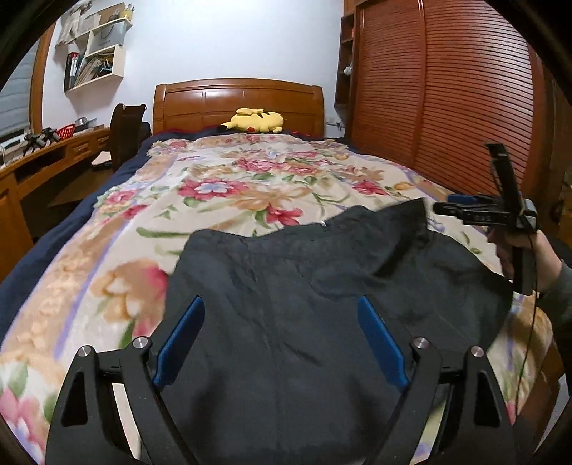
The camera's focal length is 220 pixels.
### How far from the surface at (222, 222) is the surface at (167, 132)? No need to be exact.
approximately 130 centimeters

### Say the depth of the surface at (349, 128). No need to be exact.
approximately 151 centimeters

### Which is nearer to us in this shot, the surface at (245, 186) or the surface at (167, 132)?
the surface at (245, 186)

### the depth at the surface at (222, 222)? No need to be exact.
approximately 43 centimeters

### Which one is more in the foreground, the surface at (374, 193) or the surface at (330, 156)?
the surface at (374, 193)

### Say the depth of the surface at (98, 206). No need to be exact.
approximately 47 centimeters

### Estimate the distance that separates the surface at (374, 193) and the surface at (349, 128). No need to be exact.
approximately 115 centimeters

